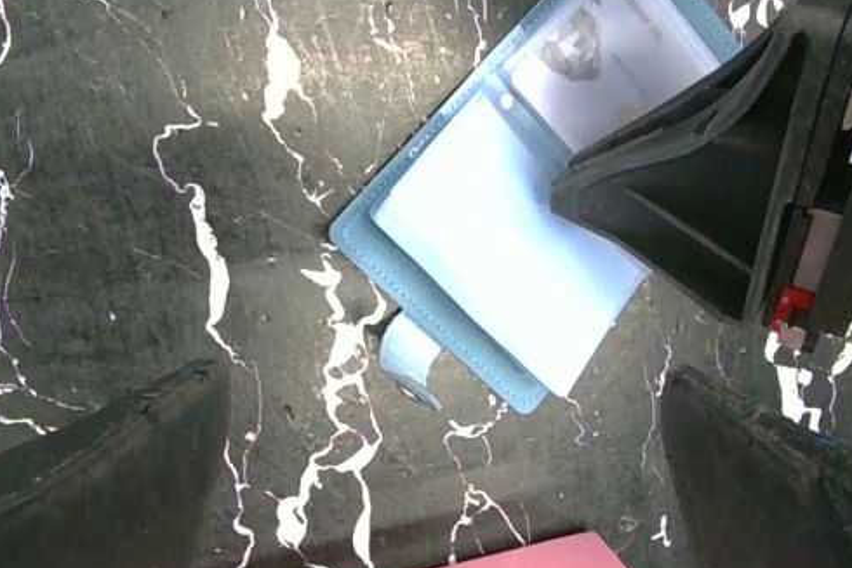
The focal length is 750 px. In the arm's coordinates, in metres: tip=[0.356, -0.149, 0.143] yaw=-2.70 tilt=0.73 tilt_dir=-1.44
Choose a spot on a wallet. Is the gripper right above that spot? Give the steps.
Wallet: pixel (512, 287)
Going straight down, the gripper lands at: (354, 274)
Error right in the image ≈ 0.052 m
Error up in the image ≈ -0.004 m
Image right, in the arm's axes = (cos(yaw), sin(yaw)) = (cos(-2.70), sin(-2.70)) = (-0.904, -0.427)
Image up, in the arm's axes = (-sin(yaw), cos(yaw)) = (0.427, -0.904)
Move = error right × image right + error up × image up = 0.052 × (-0.904, -0.427) + (-0.004) × (0.427, -0.904) = (-0.049, -0.019) m
Goal = tip + move = (0.356, -0.149) + (-0.049, -0.019) = (0.307, -0.168) m
Distance to move = √((-0.049)² + (-0.019)²) = 0.053 m
Lined up (within 0.02 m)? 0.053 ≥ 0.02, so no
